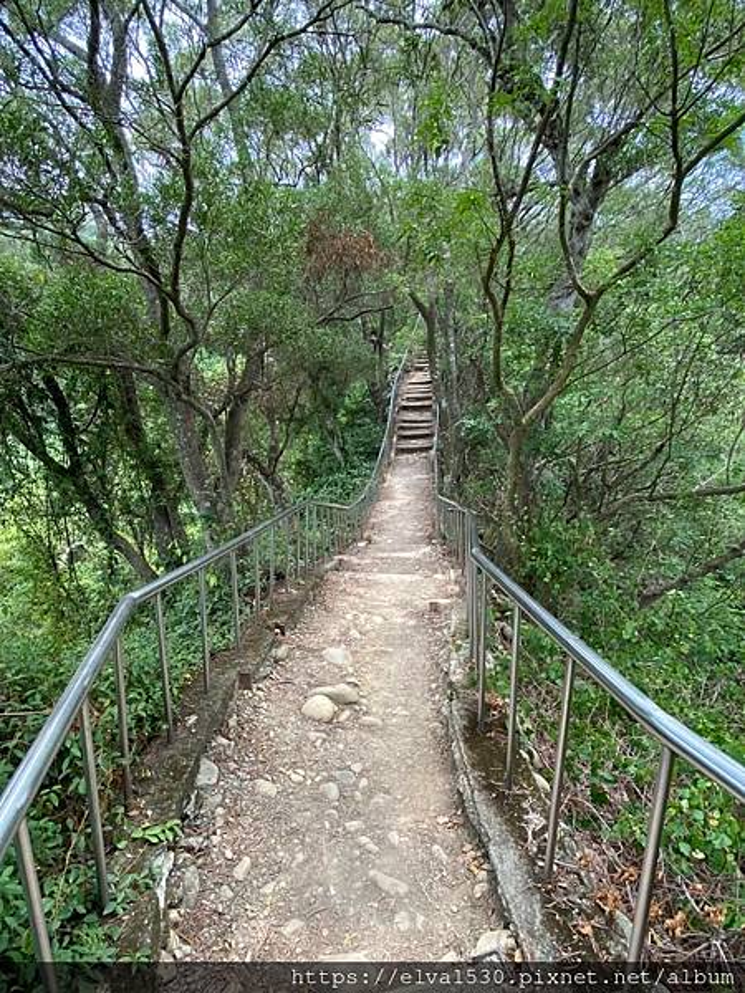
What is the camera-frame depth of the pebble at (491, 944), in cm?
152.6
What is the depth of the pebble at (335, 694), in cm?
298.4
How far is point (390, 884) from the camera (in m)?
1.79
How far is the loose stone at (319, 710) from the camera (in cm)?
284.2
